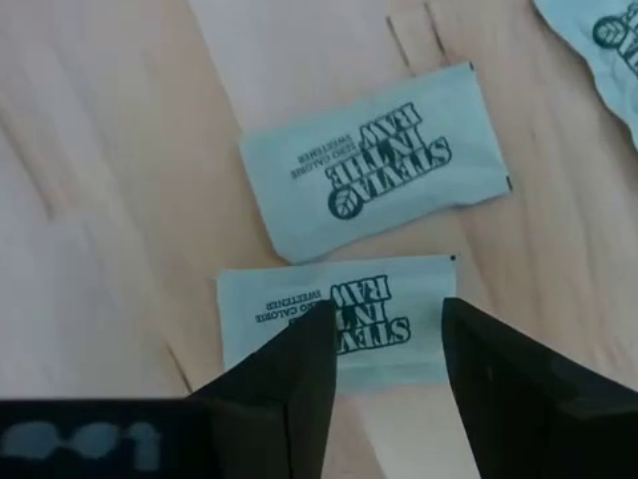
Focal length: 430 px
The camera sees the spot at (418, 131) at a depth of 0.11 m.
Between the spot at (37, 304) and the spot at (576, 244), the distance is 0.14 m.
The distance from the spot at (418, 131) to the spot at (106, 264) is 0.09 m.
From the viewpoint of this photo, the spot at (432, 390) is 0.11 m away.
